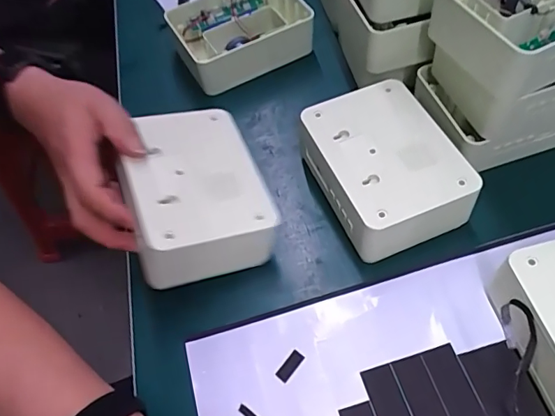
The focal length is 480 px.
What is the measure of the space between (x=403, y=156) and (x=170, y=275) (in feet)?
0.682

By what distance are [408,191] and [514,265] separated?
9.1 centimetres

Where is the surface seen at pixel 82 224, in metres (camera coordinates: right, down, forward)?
(-0.155, 0.013, 0.382)

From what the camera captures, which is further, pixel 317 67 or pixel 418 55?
pixel 317 67

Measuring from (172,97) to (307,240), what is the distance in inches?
12.06

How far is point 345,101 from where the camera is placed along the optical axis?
434 mm

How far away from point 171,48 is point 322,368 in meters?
0.397

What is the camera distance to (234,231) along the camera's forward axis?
14.19 inches

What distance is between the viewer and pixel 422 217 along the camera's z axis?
36.9cm

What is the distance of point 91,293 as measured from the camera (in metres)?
1.243

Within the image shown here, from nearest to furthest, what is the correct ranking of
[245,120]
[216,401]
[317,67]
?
[216,401] < [245,120] < [317,67]

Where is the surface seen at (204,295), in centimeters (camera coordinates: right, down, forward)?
(-6.0, 7.1, 39.5)

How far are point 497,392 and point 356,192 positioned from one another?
0.576 ft

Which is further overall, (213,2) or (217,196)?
(213,2)

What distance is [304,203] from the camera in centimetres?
44.4

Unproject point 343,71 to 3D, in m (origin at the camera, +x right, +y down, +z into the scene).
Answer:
(0.079, -0.165, 0.577)

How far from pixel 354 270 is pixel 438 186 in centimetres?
9.6

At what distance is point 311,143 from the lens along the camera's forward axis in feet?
1.446

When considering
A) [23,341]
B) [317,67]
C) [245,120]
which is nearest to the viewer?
[23,341]

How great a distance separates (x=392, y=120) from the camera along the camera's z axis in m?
0.415

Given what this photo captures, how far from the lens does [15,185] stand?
3.470 ft

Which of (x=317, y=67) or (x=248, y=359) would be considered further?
(x=317, y=67)

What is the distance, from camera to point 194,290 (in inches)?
15.49
